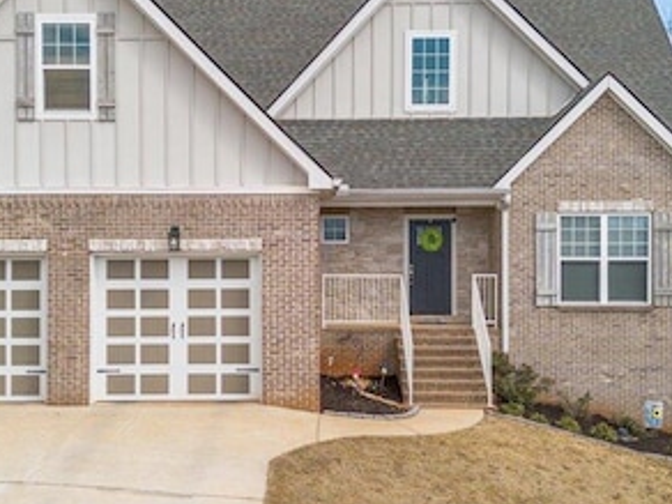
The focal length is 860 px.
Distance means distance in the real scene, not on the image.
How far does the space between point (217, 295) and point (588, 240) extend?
6.28 meters

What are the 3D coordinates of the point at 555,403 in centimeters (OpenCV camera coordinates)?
(361, 250, 1432)

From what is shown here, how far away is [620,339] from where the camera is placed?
14396 mm

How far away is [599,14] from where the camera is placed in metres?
18.4

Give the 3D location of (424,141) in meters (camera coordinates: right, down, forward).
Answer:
(1.58, -1.98, 15.42)

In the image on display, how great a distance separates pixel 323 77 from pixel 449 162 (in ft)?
9.49

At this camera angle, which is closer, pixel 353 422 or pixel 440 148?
pixel 353 422

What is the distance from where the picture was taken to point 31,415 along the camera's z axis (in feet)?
38.2

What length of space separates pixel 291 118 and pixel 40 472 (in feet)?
27.9

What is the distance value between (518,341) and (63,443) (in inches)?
299

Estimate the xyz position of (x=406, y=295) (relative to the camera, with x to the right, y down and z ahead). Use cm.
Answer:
(118, 74, 1455)

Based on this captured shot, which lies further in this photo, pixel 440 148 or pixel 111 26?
pixel 440 148

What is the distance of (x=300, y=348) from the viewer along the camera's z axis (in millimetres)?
12276

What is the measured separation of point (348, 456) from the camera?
10392mm

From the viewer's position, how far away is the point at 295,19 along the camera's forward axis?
1821 centimetres

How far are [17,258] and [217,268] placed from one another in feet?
9.55

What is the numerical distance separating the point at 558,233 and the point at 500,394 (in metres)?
2.85

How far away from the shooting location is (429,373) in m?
13.7

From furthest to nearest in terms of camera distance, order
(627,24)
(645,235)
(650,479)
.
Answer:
(627,24), (645,235), (650,479)

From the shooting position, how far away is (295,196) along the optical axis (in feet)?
40.2

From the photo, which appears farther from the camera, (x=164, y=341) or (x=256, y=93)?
(x=256, y=93)

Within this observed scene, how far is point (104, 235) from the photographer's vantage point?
12100 millimetres

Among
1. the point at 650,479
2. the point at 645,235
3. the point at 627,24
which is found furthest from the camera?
the point at 627,24
